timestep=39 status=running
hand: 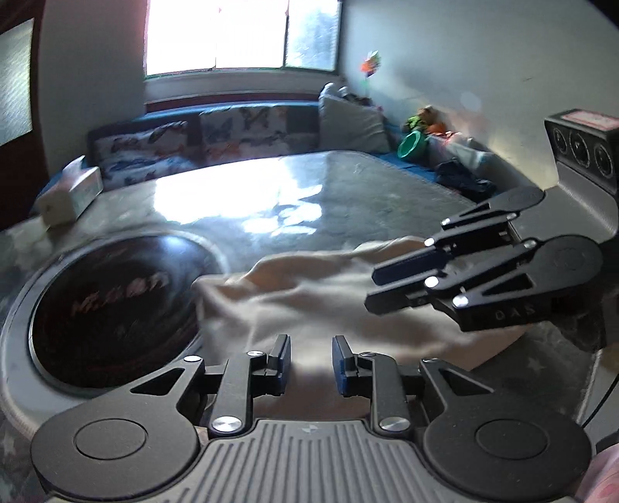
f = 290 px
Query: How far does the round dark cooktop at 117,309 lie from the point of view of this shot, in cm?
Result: roughly 23.0 cm
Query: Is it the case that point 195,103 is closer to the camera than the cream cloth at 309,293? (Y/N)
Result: N
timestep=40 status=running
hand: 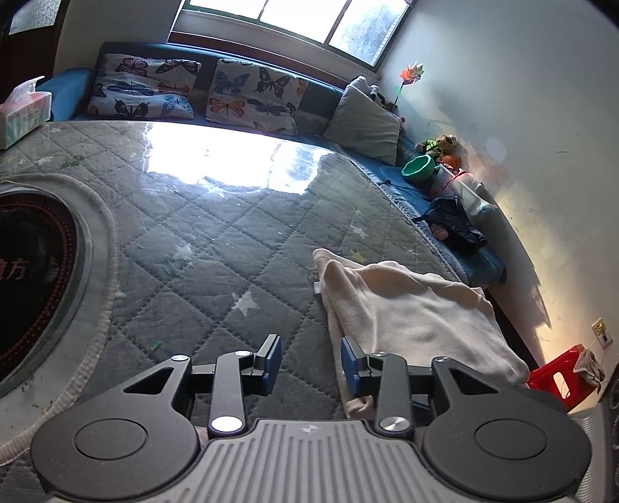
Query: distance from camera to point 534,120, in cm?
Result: roughly 134.8 cm
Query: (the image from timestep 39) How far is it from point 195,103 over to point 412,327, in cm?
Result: roughly 238.5 cm
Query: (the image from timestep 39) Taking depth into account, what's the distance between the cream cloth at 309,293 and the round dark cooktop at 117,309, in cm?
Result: roughly 18.8 cm
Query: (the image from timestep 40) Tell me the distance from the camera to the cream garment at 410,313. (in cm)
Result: roughly 26.9 cm
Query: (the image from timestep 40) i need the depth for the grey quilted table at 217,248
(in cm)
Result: roughly 25.7 cm
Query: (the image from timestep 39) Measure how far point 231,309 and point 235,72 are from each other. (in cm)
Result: roughly 278.5 cm
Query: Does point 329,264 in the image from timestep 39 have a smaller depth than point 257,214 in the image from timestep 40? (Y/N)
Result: Y
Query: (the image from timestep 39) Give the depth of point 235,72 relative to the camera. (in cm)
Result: roughly 214.7 cm
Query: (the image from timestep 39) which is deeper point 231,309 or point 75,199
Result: point 75,199
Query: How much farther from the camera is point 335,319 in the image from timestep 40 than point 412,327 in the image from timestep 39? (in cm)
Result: 3.2 cm
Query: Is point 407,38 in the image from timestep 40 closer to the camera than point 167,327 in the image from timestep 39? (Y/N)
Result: N
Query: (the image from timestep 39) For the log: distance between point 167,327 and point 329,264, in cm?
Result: roughly 15.6 cm
